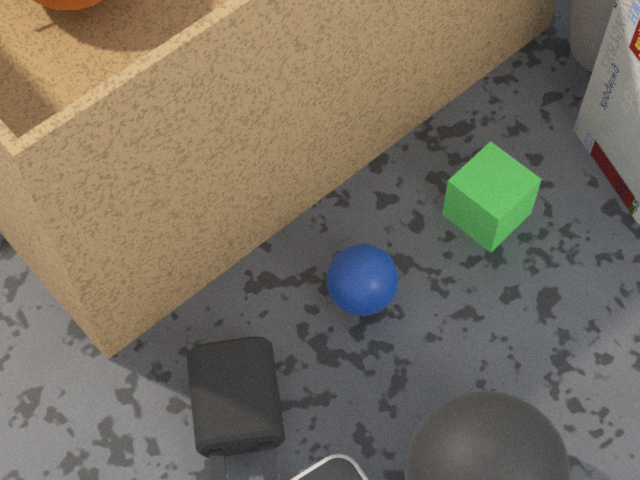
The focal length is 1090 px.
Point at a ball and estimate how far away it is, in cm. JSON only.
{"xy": [362, 279], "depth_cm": 49.0}
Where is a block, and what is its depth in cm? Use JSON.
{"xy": [490, 196], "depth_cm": 51.1}
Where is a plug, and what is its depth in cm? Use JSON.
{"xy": [235, 402], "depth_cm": 47.2}
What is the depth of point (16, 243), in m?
0.513
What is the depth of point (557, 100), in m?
0.577
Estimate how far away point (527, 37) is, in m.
0.590
